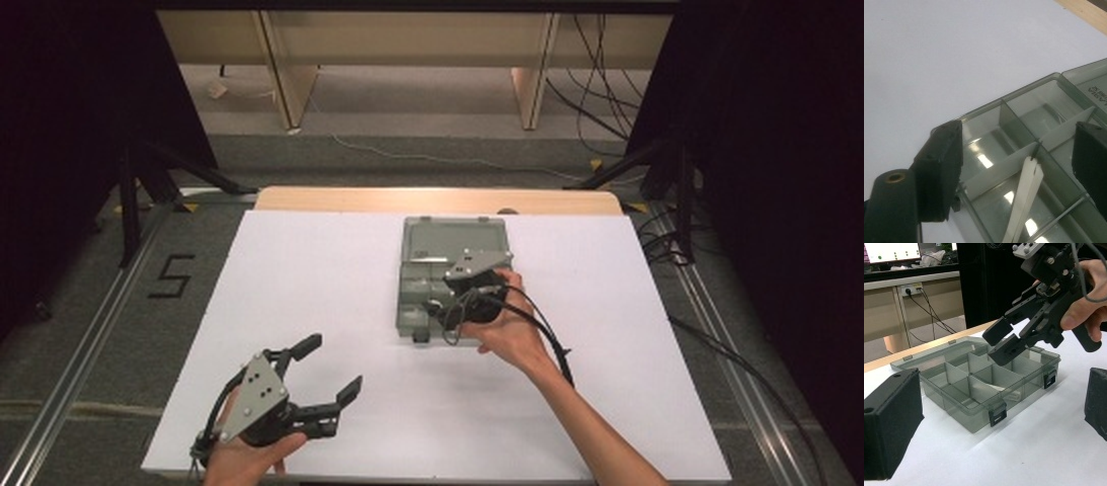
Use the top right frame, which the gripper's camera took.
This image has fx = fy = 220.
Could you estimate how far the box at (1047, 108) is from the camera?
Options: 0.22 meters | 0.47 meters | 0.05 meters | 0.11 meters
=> 0.22 meters
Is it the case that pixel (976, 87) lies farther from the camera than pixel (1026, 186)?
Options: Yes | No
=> Yes
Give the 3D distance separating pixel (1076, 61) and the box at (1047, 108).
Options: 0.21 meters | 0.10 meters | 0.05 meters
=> 0.10 meters
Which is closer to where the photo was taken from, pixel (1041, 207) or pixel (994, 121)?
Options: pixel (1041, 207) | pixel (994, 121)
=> pixel (1041, 207)
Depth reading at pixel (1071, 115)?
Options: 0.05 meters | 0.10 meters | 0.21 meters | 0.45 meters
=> 0.21 meters
